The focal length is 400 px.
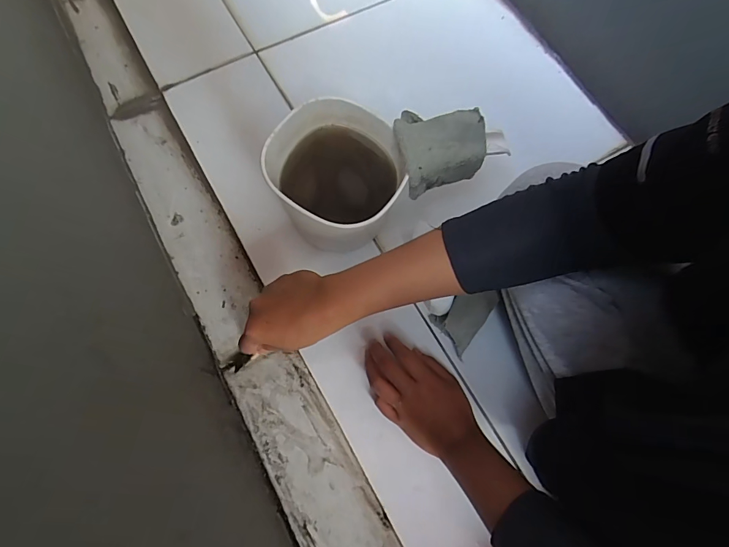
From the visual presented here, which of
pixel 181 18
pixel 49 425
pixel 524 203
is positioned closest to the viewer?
pixel 524 203

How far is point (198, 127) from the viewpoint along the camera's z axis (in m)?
0.543

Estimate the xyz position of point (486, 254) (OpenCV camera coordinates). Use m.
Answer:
(0.102, -0.016, 0.331)

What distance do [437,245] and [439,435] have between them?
20.7cm

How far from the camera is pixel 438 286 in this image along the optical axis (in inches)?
13.43

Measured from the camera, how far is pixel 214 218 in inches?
20.57

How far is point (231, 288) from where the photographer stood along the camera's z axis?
1.632 feet

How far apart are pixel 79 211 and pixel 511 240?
1.629ft

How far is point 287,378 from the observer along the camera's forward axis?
46.8cm

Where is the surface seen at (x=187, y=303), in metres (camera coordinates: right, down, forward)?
(-0.215, 0.036, 0.483)

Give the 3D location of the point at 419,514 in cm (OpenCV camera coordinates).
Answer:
(5.8, 25.4, 41.9)

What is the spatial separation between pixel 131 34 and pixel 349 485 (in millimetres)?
695

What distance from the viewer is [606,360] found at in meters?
0.339

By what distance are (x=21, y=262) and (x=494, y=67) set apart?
71.2 centimetres

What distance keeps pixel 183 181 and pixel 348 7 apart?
1.562 ft

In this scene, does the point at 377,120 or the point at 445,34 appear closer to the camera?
the point at 377,120

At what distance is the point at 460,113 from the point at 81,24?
605mm

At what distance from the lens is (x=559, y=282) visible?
1.153ft

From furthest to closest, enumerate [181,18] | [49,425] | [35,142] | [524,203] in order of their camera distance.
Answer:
[181,18]
[35,142]
[49,425]
[524,203]

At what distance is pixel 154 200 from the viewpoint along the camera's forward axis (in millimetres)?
529

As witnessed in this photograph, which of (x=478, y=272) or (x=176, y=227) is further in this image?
(x=176, y=227)

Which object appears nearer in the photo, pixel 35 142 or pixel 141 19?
pixel 35 142

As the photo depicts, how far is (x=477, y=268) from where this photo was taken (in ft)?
1.095
